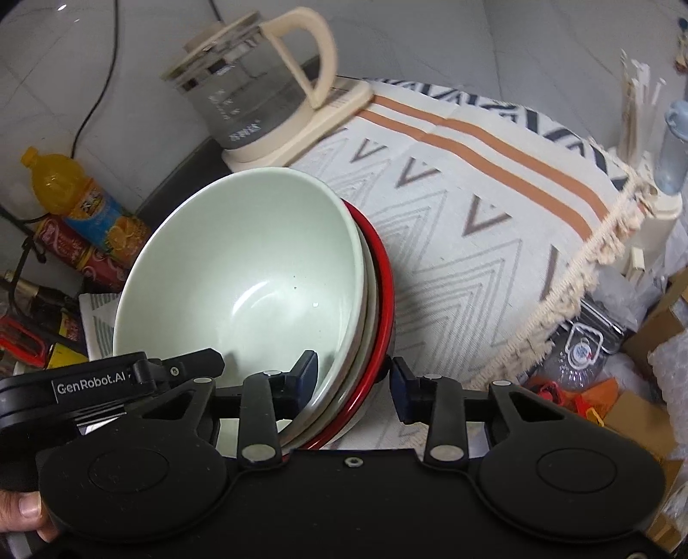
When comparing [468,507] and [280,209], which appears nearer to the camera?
[468,507]

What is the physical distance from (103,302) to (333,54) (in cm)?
48.2

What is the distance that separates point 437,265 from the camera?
23.7 centimetres

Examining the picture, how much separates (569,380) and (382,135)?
0.605 metres

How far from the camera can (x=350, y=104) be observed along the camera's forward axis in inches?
14.50

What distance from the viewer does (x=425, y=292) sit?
230mm

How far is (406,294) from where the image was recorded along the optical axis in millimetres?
235

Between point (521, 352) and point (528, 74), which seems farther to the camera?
point (528, 74)

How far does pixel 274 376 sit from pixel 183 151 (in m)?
0.507

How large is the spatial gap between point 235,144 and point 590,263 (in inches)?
15.80

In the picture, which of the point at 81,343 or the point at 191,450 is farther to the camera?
the point at 81,343

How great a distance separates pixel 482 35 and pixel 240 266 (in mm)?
933

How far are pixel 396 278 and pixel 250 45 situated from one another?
302 mm

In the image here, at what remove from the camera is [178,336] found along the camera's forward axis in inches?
6.83

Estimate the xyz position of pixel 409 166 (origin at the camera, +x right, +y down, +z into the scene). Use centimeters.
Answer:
(5.5, -11.5, 29.6)

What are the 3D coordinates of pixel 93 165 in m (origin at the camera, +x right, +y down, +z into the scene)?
(-0.416, -0.188, 0.360)

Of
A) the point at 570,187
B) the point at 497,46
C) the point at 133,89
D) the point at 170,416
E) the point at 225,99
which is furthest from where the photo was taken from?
the point at 497,46

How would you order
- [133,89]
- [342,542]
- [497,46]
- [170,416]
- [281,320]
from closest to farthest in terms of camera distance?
[342,542], [170,416], [281,320], [133,89], [497,46]

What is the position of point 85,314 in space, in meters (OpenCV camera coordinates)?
(-0.391, 0.047, 0.344)

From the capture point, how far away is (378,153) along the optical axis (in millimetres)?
327

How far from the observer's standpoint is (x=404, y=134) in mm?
325

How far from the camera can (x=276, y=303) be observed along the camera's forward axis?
0.185 metres

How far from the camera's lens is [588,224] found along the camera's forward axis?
0.204m
